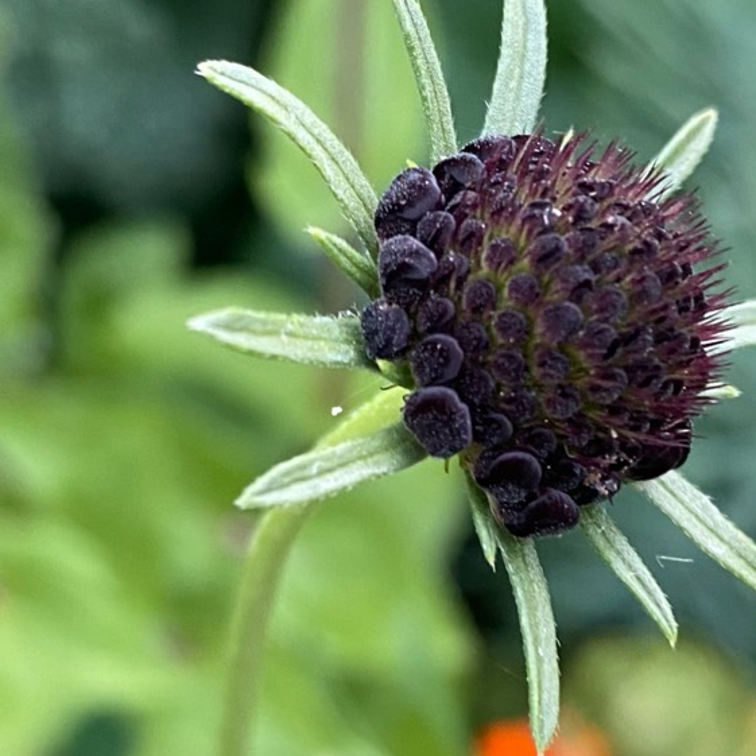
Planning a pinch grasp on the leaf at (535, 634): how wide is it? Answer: 2 millimeters
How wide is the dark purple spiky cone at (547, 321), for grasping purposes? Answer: 20 millimeters
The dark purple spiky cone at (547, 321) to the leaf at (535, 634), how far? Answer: 17 millimeters
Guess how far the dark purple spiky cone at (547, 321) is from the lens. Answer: 107 millimeters
